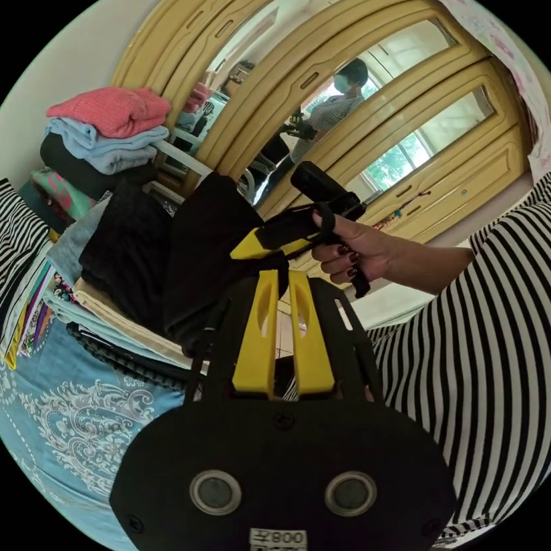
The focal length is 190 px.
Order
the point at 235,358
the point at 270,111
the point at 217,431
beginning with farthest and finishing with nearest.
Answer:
the point at 270,111 → the point at 235,358 → the point at 217,431

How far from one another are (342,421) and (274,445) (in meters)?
0.022

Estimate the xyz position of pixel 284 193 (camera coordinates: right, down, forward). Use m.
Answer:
(0.045, -0.457, 0.988)

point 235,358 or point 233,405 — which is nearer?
point 233,405

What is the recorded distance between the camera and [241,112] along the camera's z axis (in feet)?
2.144

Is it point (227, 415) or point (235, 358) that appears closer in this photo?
point (227, 415)

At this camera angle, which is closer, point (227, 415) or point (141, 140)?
point (227, 415)

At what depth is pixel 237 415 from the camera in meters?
0.047

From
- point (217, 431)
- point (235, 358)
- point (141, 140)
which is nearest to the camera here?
point (217, 431)

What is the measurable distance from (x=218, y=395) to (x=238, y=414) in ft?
0.044

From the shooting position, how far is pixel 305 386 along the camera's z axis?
61mm

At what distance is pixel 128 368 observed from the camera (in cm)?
46.0

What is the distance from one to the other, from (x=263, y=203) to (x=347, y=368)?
1.099 metres

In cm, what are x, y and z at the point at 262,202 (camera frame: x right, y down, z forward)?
(-7.7, -42.5, 105.1)

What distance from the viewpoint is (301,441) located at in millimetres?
40

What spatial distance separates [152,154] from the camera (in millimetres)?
593

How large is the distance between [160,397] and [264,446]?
73.8 cm

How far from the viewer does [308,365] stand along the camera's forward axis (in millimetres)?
68

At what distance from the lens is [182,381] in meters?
0.550

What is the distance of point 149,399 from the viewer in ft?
1.607

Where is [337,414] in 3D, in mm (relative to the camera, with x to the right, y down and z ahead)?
(19, 42, 46)

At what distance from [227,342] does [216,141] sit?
3.340ft

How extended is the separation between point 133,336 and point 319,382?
0.338 meters
